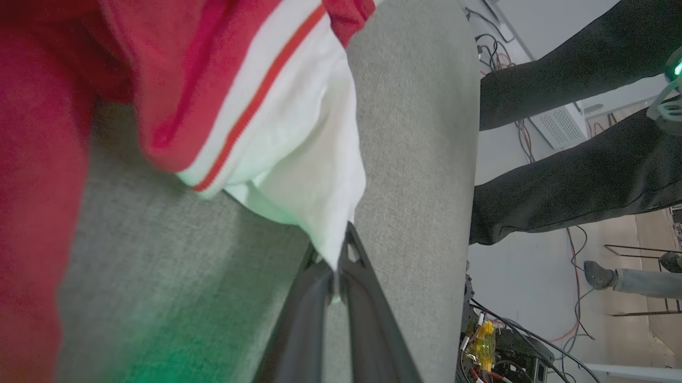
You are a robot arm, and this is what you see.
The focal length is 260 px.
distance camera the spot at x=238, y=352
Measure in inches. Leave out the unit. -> 3.8
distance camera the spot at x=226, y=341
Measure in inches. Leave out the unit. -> 3.8
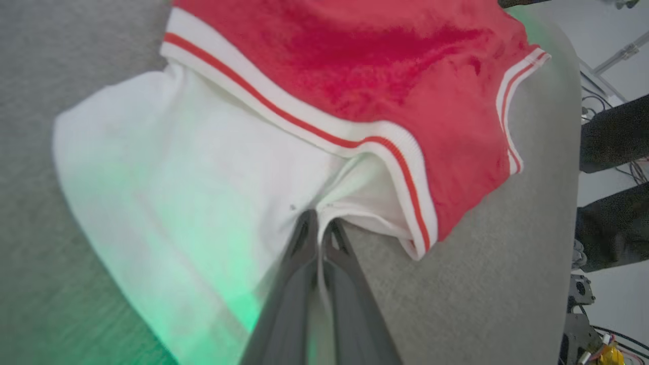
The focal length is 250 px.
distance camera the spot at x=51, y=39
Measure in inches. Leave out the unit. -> 4.2
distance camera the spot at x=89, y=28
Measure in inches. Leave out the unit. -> 4.4
